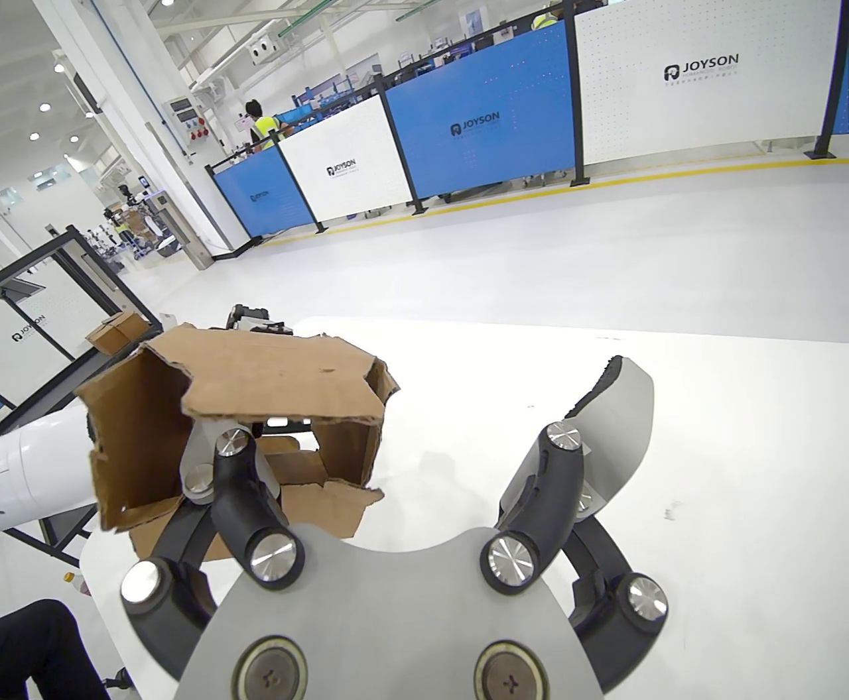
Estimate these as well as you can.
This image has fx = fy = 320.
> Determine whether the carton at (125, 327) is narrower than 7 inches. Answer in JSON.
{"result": true}
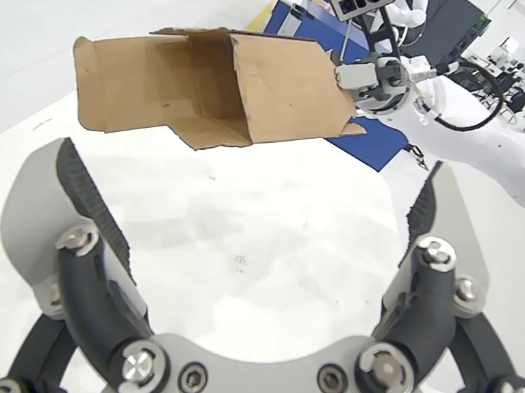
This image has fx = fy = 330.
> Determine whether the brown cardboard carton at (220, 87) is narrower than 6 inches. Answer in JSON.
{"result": true}
